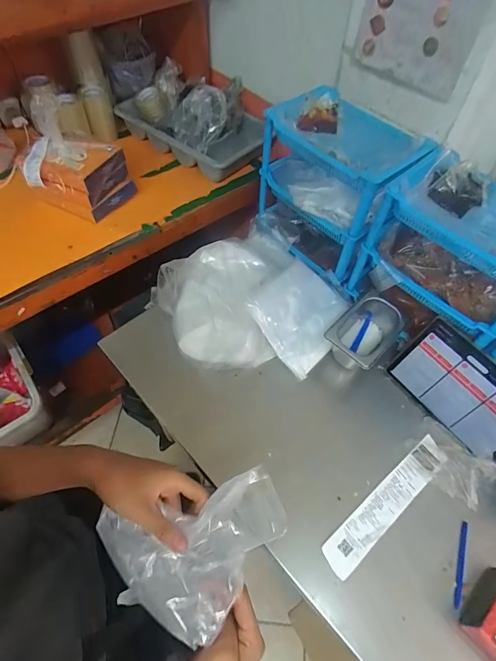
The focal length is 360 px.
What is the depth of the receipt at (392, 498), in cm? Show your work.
Opposite edges: (437, 445), (330, 567)
Physical size across the view ≈ 29.2 cm
Size in pixels = √((437 − 330)² + (567 − 445)²) = 162 px
Depth = focal length × physical size / size in pixels = 360 × 29.2 / 162 = 64.9 cm
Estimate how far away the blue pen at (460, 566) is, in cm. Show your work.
Opposite edges: (464, 521), (457, 610)
Physical size across the view ≈ 15.2 cm
Size in pixels = √((464 − 457)² + (610 − 521)²) = 89 px
Depth = focal length × physical size / size in pixels = 360 × 15.2 / 89 = 61.5 cm
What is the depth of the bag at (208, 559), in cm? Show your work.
Opposite edges: (113, 565), (287, 519)
Physical size across the view ≈ 20.0 cm
Size in pixels = √((287 − 113)² + (565 − 519)²) = 180 px
Depth = focal length × physical size / size in pixels = 360 × 20.0 / 180 = 40.0 cm
